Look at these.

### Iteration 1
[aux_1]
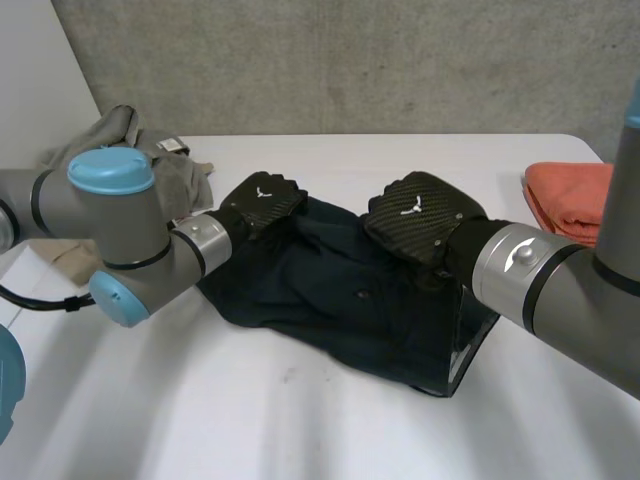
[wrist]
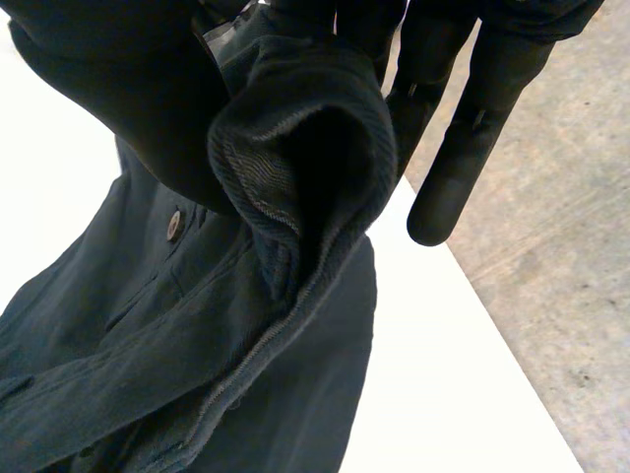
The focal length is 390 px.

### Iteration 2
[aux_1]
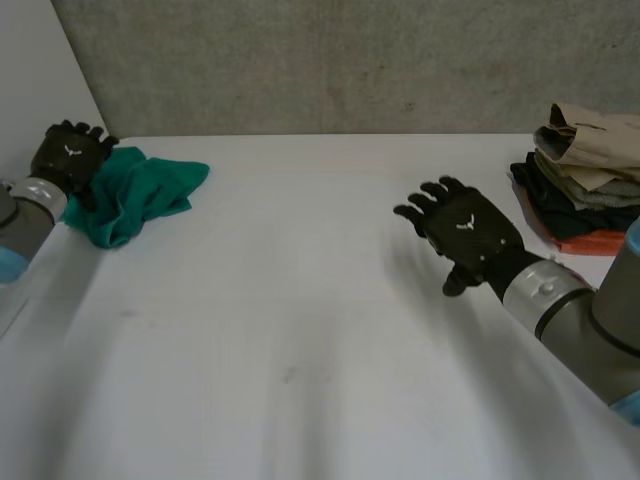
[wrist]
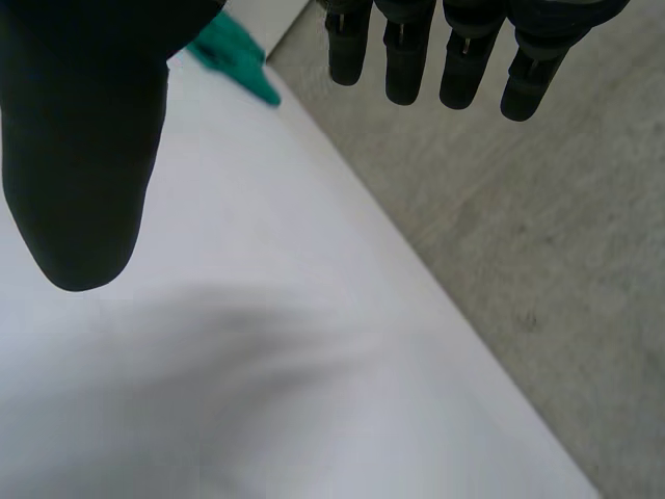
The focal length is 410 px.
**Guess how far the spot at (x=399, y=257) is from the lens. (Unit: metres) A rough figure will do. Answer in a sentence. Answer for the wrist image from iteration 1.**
The spot at (x=399, y=257) has a depth from the camera of 0.58 m.

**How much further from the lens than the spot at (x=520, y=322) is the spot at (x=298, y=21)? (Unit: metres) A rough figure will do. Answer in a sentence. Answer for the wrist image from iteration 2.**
The camera's distance to the spot at (x=298, y=21) is greater than its distance to the spot at (x=520, y=322) by 0.32 m.

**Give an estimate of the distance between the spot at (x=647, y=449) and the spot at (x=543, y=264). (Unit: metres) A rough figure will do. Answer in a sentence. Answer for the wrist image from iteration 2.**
The segment joining the spot at (x=647, y=449) and the spot at (x=543, y=264) has a length of 0.25 m.

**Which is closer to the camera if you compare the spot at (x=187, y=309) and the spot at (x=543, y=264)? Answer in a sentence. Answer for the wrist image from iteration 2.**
From the camera's viewpoint, the closer of the spot at (x=187, y=309) and the spot at (x=543, y=264) is the spot at (x=187, y=309).

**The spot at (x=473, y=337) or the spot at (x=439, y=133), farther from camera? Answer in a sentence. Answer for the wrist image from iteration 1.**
Looking at the spot at (x=473, y=337) and the spot at (x=439, y=133), the one further back is the spot at (x=439, y=133).

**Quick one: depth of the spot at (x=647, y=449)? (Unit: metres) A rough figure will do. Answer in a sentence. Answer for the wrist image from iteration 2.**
Seen from the camera, the spot at (x=647, y=449) lies at a depth of 0.49 m.

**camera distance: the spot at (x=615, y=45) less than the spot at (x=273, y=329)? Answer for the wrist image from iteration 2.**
no

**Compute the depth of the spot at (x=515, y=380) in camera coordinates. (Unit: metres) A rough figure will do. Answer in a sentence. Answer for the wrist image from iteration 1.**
In camera coordinates, the spot at (x=515, y=380) has a depth of 0.59 m.

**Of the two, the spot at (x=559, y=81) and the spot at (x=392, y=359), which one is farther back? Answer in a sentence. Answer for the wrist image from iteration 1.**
Of the spot at (x=559, y=81) and the spot at (x=392, y=359), the more distant from the viewpoint is the spot at (x=559, y=81).

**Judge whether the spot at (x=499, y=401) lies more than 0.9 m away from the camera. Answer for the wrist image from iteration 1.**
no

